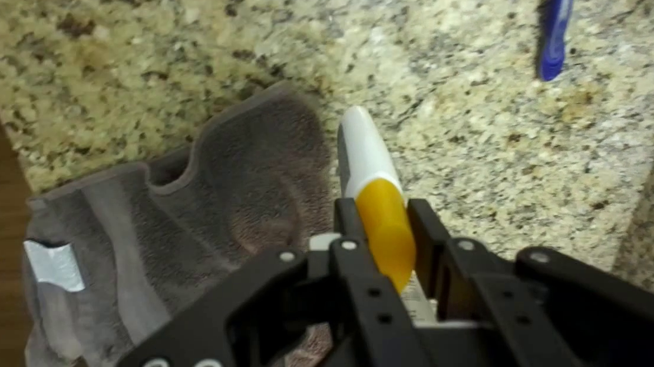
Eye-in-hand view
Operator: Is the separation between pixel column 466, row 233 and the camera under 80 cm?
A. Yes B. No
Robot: A. Yes
